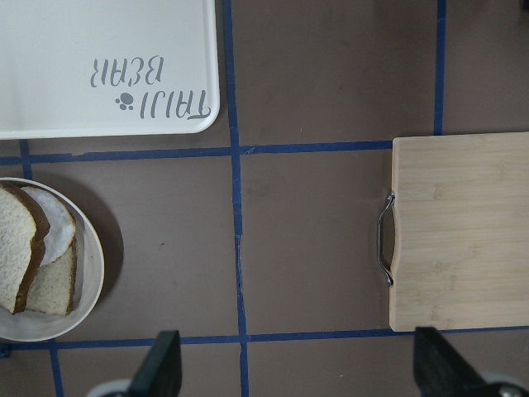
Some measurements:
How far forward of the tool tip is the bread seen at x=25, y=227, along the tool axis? Roughly 25.3 centimetres.
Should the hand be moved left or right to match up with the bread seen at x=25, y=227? Left, no doubt.
